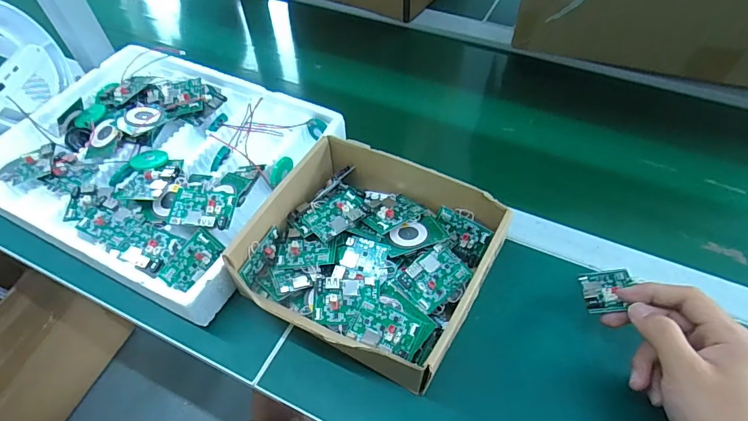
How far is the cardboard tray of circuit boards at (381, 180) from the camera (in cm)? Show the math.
Opposite edges: (265, 200), (470, 311)
Actual span ≈ 22.2 cm
Span in the image = √((470 − 265)² + (311 − 200)²) = 233 px
Focal length ≈ 430 px
Distance = focal length × actual span ÷ span in the image = 430 × 22.2 ÷ 233 = 41.0 cm
